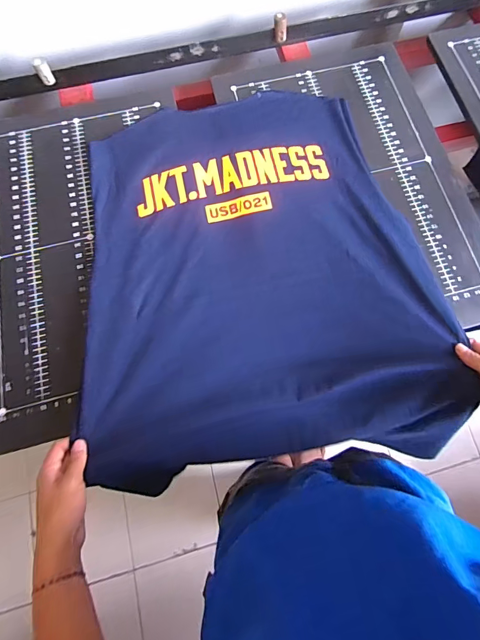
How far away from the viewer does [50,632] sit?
1.512 ft

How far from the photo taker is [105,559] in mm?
1503

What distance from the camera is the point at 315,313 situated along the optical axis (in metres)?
0.622

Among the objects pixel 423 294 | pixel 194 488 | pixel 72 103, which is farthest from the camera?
pixel 194 488

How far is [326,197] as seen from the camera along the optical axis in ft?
2.159

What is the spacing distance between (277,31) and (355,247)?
1.633ft

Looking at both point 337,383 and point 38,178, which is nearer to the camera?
point 337,383

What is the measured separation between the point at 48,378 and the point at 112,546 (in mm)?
1100

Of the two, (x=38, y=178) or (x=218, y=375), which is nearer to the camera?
(x=218, y=375)

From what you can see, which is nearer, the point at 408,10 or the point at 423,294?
the point at 423,294

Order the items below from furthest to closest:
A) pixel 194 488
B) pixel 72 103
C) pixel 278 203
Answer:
pixel 194 488
pixel 72 103
pixel 278 203

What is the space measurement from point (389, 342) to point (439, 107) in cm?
57.4

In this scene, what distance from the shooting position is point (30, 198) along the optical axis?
69.1 cm

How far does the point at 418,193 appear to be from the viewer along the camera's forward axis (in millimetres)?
665

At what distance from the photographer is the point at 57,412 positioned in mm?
649

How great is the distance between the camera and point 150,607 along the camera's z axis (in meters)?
1.517

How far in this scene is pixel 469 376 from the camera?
0.564m

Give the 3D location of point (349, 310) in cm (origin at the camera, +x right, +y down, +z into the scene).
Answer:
(17.6, -2.4, 60.9)

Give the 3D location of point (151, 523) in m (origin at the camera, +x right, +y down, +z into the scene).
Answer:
(-0.311, 0.689, 1.554)

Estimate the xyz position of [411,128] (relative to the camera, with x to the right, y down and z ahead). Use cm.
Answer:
(34.3, -38.7, 68.7)

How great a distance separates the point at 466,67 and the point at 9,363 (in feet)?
3.419

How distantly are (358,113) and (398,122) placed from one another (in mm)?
84

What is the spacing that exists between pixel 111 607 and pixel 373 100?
67.47 inches
